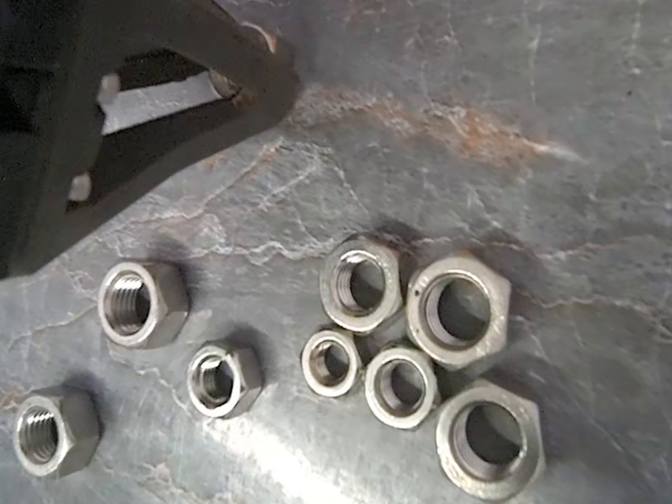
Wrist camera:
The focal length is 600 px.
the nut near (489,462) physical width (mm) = 23
